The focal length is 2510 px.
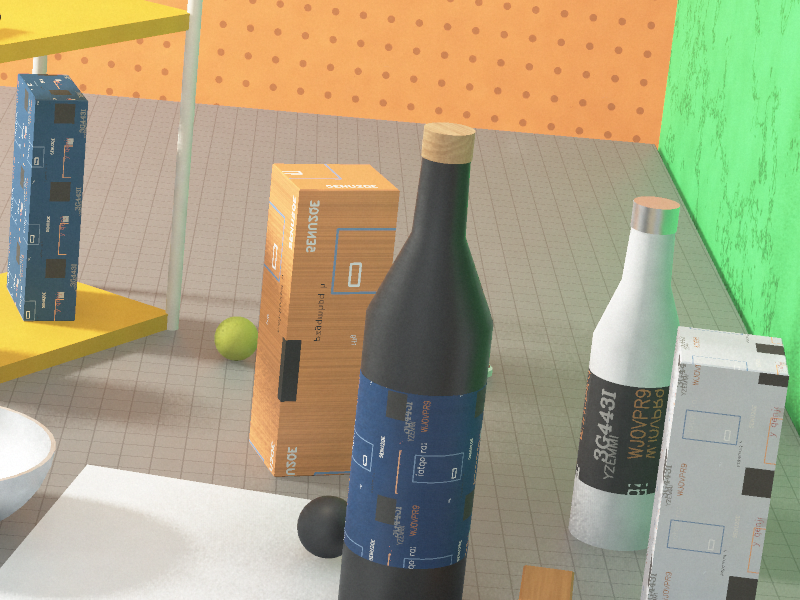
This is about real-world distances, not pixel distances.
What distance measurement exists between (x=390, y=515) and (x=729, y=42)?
102.5 centimetres

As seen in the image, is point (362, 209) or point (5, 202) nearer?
point (362, 209)

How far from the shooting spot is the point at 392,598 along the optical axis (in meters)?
1.50

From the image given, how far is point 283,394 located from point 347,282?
0.290 feet

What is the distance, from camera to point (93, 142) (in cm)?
253.5

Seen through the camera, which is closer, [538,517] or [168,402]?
[538,517]

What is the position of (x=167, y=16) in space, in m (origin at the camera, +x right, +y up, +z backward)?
(-0.176, 0.215, -1.903)

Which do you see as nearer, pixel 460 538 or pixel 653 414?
pixel 460 538

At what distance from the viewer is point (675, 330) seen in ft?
5.34

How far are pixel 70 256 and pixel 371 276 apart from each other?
1.104 feet

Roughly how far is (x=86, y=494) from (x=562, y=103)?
224.5 centimetres

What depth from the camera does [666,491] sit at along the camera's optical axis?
4.635 ft

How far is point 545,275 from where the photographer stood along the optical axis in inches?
88.39

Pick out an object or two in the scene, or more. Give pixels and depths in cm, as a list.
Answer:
- ball (236, 338): 192.5 cm

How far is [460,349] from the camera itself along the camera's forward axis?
4.789 ft

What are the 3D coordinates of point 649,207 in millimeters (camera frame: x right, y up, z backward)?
(160, 59, -1605)

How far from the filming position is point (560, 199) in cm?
250.1

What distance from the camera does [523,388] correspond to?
1949 millimetres
